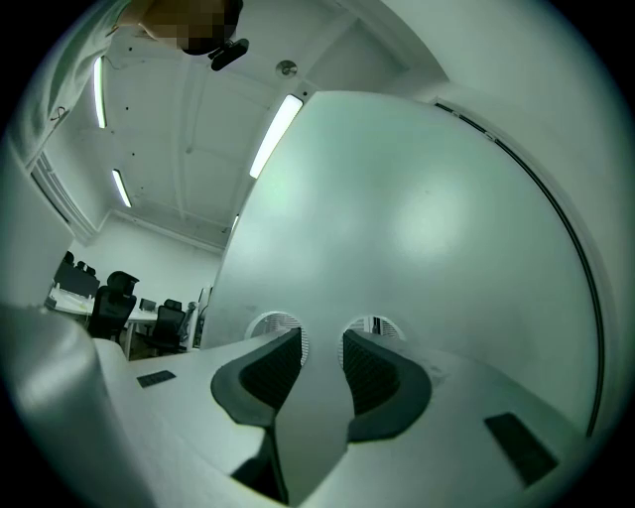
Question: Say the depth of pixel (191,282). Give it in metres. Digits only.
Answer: 3.46

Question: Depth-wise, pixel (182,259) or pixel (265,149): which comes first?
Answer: pixel (265,149)

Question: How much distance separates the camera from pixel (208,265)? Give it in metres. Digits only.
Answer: 3.93

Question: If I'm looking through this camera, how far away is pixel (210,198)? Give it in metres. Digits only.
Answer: 3.07

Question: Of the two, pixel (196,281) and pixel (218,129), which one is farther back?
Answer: pixel (196,281)

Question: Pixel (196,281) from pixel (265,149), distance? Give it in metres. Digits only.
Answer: 4.06

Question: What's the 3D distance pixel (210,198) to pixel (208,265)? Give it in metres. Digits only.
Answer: 2.02

